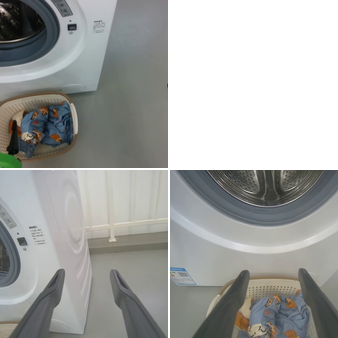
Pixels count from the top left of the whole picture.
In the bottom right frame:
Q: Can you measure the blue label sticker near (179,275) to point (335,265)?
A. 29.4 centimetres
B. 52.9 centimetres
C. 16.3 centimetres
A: B
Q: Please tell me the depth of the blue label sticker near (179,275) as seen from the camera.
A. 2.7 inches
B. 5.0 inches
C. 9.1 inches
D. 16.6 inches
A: D
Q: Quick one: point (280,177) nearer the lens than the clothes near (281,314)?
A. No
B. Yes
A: A
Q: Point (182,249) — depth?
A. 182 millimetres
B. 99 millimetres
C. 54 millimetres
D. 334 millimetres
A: D
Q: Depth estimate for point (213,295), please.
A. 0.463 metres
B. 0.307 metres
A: A
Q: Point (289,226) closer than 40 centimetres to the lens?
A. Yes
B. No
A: A
